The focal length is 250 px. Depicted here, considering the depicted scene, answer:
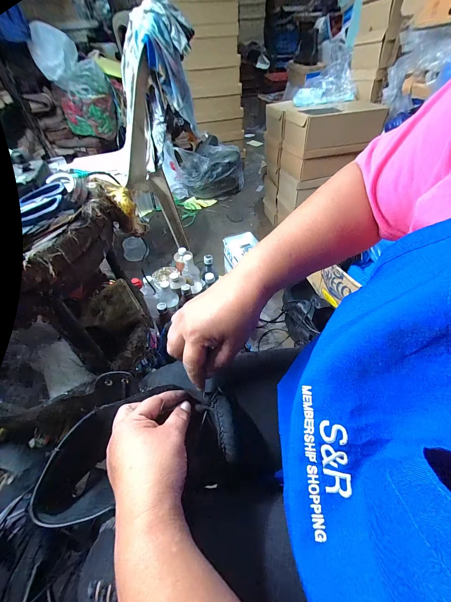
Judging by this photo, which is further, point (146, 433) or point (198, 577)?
point (146, 433)

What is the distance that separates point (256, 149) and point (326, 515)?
2.21m

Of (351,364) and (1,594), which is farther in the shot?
(1,594)

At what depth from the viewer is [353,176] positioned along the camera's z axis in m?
0.27

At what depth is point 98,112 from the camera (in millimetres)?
1315

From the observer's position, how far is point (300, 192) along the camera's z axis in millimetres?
1007

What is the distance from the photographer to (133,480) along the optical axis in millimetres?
187

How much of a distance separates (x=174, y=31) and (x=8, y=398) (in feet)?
2.88

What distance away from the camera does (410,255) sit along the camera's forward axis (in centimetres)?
17.5

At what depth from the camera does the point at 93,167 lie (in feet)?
3.23

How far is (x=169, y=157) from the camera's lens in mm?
1489

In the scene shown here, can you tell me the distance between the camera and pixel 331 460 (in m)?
0.16

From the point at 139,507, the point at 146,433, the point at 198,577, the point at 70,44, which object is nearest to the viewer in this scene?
the point at 198,577

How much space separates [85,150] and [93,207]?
141.0 centimetres

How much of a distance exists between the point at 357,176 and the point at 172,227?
832 mm

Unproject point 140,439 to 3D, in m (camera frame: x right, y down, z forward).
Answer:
(-0.071, 0.116, 0.211)

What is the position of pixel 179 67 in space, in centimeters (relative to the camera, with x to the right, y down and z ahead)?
(-12.3, -62.5, 67.8)

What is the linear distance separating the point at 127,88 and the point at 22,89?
830 mm

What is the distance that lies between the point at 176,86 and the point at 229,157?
2.539 ft

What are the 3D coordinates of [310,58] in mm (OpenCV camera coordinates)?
(585, -1665, 1737)

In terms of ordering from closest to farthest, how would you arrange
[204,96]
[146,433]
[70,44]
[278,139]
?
1. [146,433]
2. [278,139]
3. [70,44]
4. [204,96]

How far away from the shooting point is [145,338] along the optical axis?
0.56 metres

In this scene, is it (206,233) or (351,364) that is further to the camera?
(206,233)
